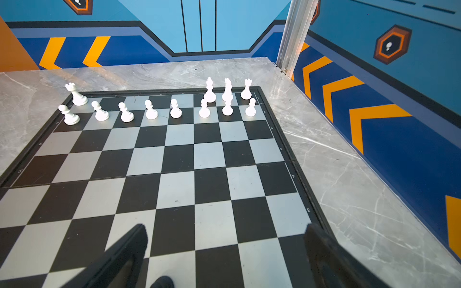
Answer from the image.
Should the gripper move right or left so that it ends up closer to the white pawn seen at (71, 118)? left
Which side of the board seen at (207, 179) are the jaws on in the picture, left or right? right
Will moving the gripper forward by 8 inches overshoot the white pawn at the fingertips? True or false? true
